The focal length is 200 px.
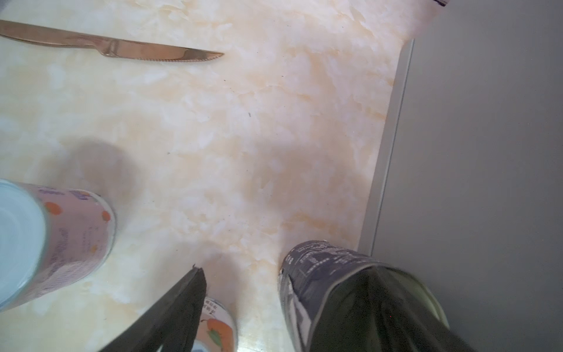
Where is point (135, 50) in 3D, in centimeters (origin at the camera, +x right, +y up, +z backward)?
(-15.6, 11.4, -20.6)

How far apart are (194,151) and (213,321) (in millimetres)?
138

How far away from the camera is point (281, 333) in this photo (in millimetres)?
179

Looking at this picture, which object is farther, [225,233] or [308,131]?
[308,131]

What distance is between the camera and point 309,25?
253 millimetres

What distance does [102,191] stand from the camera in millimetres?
178

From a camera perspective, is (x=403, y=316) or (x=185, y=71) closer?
(x=403, y=316)

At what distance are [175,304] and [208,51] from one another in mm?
228

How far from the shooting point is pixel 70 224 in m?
0.132

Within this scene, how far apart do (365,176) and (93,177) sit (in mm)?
271

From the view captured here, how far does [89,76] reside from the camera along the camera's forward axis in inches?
7.68

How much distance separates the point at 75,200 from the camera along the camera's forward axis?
0.146 m

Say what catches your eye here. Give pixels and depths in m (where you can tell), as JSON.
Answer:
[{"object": "dark-labelled tin", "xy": [308, 274]}, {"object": "copper-coloured serrated knife", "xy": [113, 45], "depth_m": 0.203}, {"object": "pink-labelled tin", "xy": [70, 232], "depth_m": 0.132}]

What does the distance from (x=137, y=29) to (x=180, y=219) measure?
0.198 m

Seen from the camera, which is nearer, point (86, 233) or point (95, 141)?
point (86, 233)

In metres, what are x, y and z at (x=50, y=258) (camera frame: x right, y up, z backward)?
(-0.141, -0.052, -0.119)

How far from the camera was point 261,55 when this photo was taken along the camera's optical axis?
232 mm

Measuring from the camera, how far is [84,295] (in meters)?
0.162
